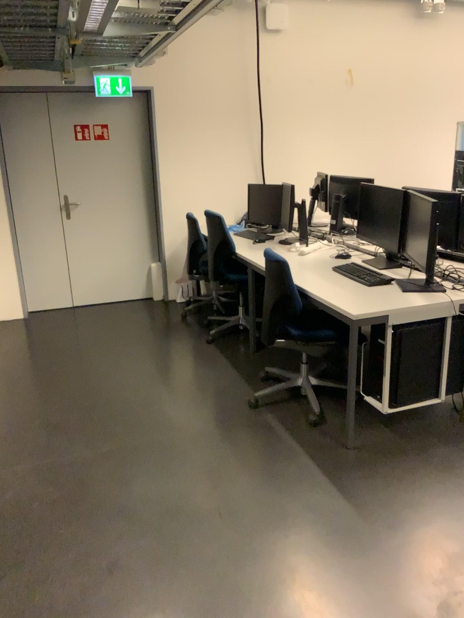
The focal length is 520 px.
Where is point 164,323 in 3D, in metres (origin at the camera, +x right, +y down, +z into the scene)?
(-0.59, 0.19, 4.61)

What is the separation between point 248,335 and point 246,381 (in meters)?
0.70

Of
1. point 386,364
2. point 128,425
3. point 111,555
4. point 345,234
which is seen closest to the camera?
point 111,555

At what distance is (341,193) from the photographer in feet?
14.8

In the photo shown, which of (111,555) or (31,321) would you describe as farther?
(31,321)

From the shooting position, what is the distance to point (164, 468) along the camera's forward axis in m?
2.53

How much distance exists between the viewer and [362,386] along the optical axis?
265cm

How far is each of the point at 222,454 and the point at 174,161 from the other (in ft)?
10.3

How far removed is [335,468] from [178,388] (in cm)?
124

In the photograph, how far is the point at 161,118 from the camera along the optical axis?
4781mm

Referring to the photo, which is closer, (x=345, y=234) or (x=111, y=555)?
(x=111, y=555)

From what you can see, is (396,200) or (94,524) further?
(396,200)

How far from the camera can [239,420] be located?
296cm

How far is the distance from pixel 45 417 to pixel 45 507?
2.76 feet

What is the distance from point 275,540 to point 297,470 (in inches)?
19.0

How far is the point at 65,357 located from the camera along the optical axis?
390 cm

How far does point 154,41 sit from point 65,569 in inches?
119

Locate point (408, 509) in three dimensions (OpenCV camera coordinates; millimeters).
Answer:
(755, 883, 2203)

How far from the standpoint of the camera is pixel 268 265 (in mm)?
2881

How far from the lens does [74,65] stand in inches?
150

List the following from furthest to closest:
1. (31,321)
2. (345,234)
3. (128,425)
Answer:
(31,321)
(345,234)
(128,425)

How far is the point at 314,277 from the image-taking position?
3082mm

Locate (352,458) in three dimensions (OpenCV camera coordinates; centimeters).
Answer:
(60, 77, 256)
